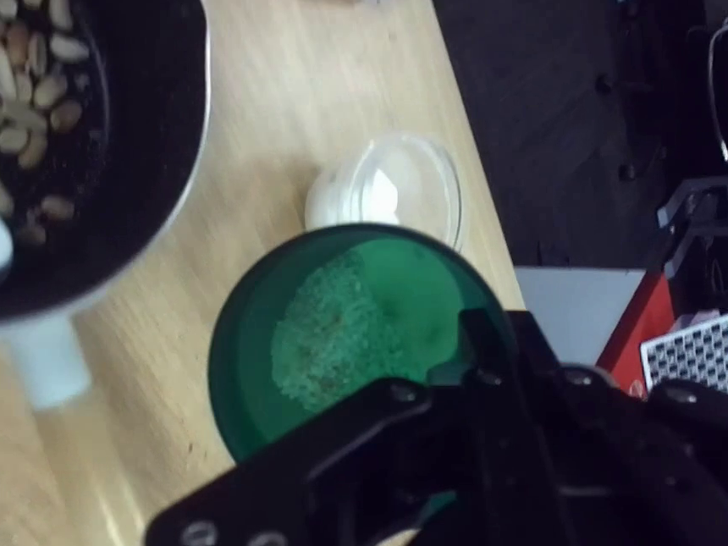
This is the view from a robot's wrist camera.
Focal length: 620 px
Is the spot at pixel (674, 217) further back in the scene than the spot at pixel (686, 520)?

yes

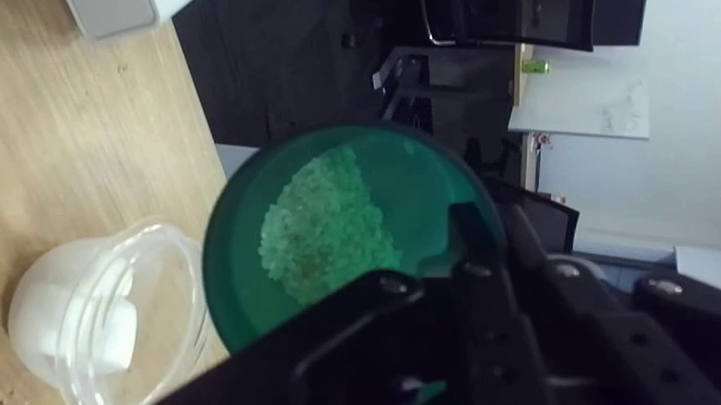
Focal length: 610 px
Is the spot at pixel (380, 40) further back in the scene than the spot at pixel (434, 83)?

no

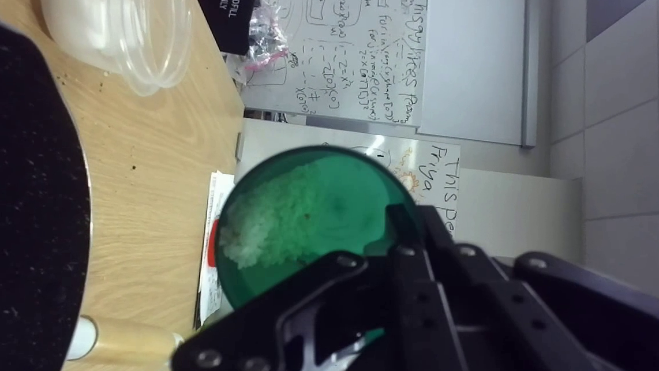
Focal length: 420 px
Is the spot at pixel (131, 224) further back in the scene than the spot at pixel (57, 361)?

yes

